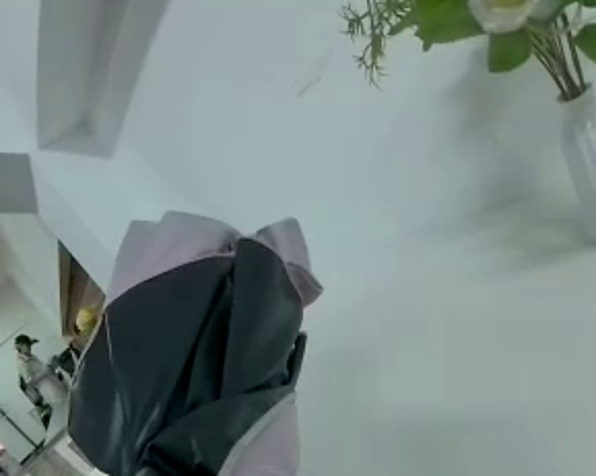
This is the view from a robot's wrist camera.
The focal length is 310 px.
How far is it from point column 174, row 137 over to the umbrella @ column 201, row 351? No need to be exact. 69 centimeters
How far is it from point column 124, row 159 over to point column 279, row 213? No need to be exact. 50 centimeters
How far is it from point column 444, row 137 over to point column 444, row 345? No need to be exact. 28 centimeters
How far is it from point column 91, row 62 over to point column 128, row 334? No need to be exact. 85 centimeters
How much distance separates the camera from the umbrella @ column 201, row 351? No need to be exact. 9 centimeters
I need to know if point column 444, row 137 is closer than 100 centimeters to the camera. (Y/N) Y
